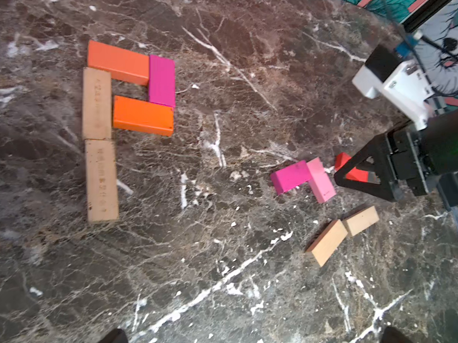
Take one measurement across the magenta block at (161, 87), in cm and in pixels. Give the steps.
True size ≈ 5.9 cm
Opposite edges: (161, 57), (161, 105)
Size in pixels = 105 − 57 = 48 px
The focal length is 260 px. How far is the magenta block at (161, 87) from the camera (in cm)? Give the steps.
Depth = focal length × true size ÷ size in pixels = 260 × 5.9 ÷ 48 = 32.0 cm
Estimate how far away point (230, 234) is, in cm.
30.8
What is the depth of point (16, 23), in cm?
25.5
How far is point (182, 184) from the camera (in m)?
0.296
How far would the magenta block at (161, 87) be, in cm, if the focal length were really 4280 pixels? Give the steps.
Depth = focal length × true size ÷ size in pixels = 4280 × 5.9 ÷ 48 = 526.1 cm
